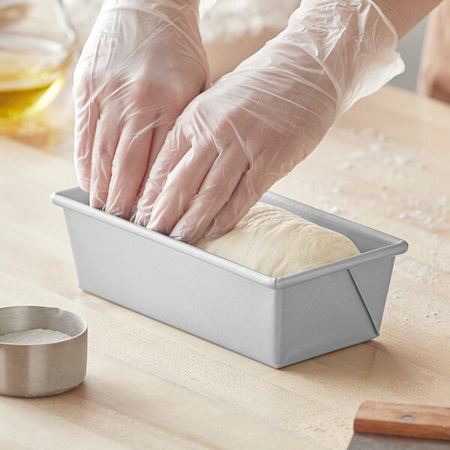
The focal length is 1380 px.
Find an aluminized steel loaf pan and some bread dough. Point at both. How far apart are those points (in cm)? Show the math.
Aluminized steel loaf pan: at (235, 287), depth ≈ 88.3 cm
Bread dough: at (280, 243), depth ≈ 91.2 cm
Offset across the image ≈ 4.1 cm
Depth offset = 91.2 - 88.3 = 2.9 cm
Straight-line distance = √(offset across the image² + depth offset²) = √(4.1² + 2.9²) = 5.0 cm
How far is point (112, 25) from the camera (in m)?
1.00
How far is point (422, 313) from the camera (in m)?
0.99
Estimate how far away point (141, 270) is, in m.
0.94
